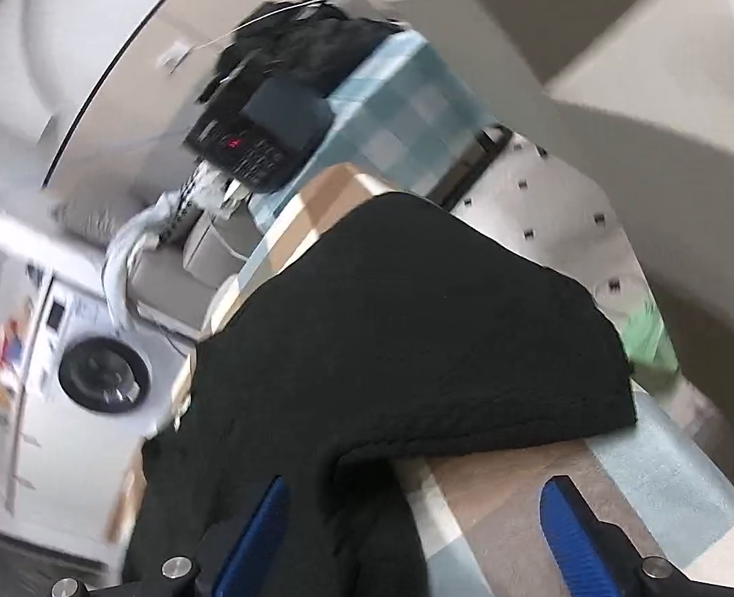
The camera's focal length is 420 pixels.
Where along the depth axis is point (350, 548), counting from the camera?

Around 16.4 centimeters.

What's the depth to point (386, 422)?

Around 17.1 centimeters.

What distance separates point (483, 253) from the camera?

Around 20.7 centimeters.

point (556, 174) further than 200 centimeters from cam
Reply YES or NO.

NO.

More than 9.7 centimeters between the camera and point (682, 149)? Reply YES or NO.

YES.

